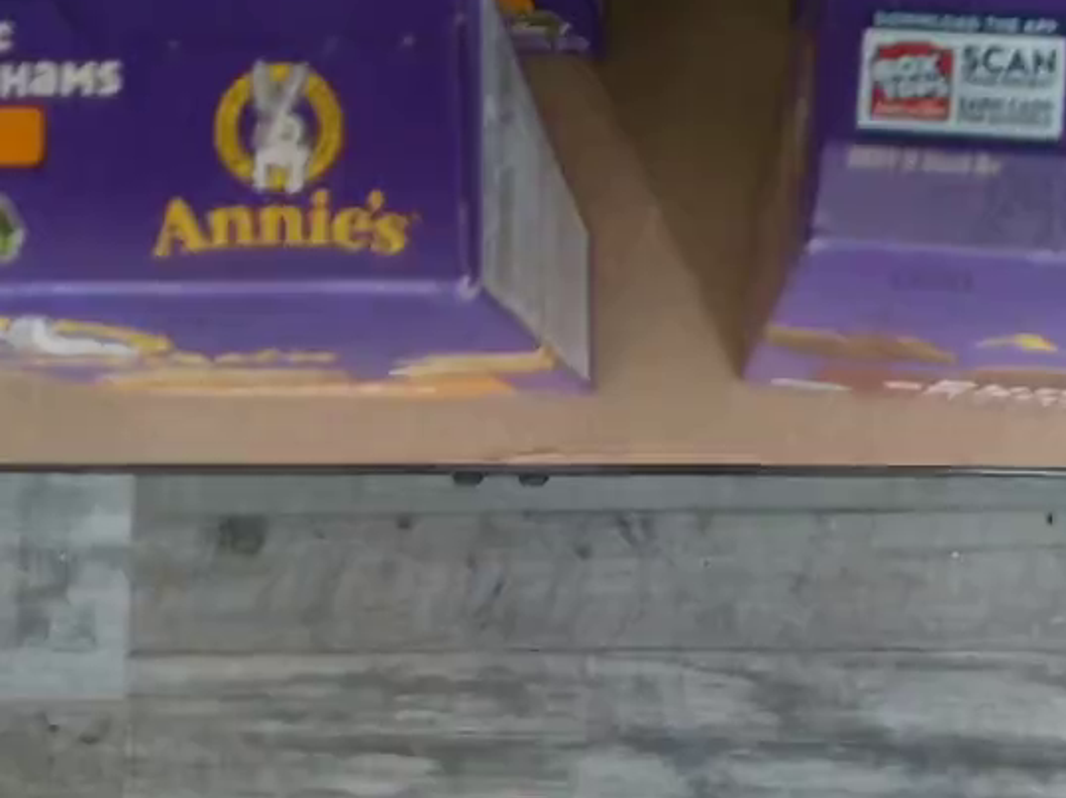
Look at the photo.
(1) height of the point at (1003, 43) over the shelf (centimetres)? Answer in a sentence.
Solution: Relative to the shelf, the height of the point at (1003, 43) is 20.2 centimeters.
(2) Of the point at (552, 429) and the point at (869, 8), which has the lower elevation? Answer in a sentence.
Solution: Of the point at (552, 429) and the point at (869, 8), the point at (552, 429) is lower.
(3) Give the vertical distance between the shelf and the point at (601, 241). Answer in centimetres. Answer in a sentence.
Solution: The point at (601, 241) is 0.0 centimeters above the shelf.
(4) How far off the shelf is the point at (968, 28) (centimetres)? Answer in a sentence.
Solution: The point at (968, 28) is 20.1 centimeters above the shelf.
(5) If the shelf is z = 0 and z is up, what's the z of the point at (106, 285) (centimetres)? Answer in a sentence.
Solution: Measured up from the shelf, the point at (106, 285) is at 20.0 centimeters.
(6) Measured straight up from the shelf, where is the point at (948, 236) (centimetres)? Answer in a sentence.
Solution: The point at (948, 236) is 20.2 centimeters above the shelf.
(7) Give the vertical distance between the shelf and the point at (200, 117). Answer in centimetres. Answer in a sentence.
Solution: The point at (200, 117) is 20.1 centimeters above the shelf.
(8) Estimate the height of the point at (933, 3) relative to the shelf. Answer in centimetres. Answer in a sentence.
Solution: Relative to the shelf, the height of the point at (933, 3) is 20.1 centimeters.
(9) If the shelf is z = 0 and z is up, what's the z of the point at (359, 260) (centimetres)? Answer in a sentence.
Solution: The point at (359, 260) is 20.1 centimeters above the shelf.
